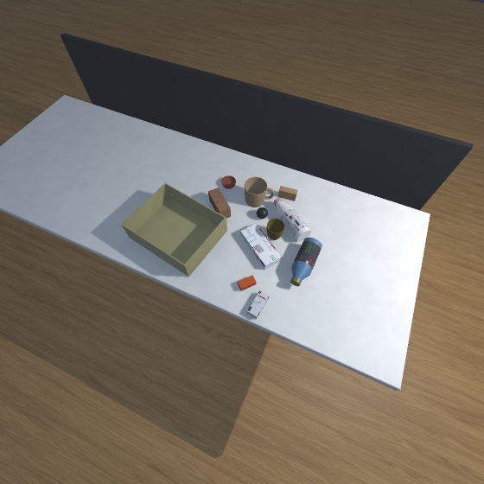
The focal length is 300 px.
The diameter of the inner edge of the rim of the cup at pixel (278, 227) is 55mm.
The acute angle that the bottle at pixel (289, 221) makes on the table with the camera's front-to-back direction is 29°.
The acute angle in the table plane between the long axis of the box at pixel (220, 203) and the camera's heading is 26°.
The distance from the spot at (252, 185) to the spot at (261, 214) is 127mm.
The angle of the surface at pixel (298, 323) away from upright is 90°.
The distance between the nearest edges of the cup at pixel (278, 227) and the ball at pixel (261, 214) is 42mm.
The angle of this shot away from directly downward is 31°.
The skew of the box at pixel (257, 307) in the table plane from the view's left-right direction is 59°.
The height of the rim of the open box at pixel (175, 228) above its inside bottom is 74mm.
